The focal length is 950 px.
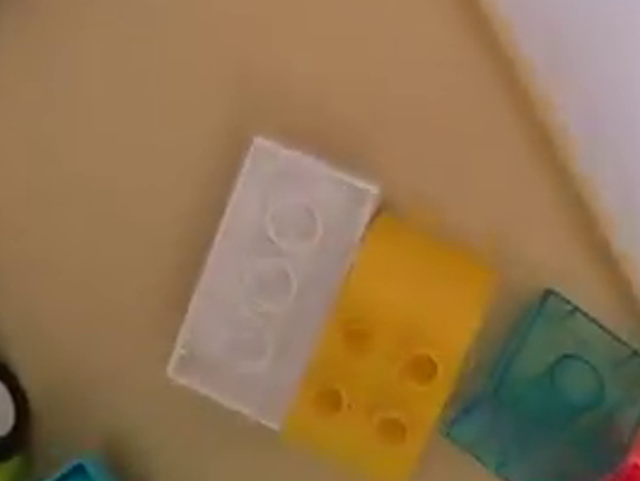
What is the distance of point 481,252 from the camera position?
0.224 m

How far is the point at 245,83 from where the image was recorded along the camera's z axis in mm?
231

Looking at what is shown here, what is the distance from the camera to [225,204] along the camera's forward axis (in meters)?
0.238

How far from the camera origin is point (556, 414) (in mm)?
215

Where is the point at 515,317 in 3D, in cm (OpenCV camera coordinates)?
(4.6, 1.8, 22.5)

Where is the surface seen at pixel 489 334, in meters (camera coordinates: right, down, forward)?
(0.040, 0.022, 0.226)

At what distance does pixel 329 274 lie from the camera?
8.70 inches

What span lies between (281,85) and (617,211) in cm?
8.4

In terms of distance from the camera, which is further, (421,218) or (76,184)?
(76,184)

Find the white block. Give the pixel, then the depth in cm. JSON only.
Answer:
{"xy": [274, 279], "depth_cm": 22.6}

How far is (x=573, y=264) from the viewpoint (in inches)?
8.66

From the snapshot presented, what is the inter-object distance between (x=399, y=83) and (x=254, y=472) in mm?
108

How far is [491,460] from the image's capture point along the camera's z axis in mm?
219

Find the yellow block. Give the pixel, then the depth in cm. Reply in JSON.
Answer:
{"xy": [394, 346], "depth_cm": 21.2}

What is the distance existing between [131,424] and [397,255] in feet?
0.301

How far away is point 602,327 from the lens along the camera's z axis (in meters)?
0.217

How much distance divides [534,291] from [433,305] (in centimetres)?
2.9

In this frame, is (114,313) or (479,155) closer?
(479,155)
